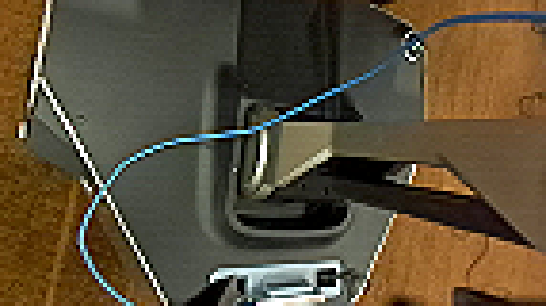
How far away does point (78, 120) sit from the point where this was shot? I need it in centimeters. 39.6 cm
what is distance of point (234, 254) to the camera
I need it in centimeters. 46.8 cm
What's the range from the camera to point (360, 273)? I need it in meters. 0.588 m
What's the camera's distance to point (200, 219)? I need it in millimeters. 442 mm
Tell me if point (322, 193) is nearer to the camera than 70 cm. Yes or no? yes
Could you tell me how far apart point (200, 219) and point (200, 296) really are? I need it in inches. 13.2 in
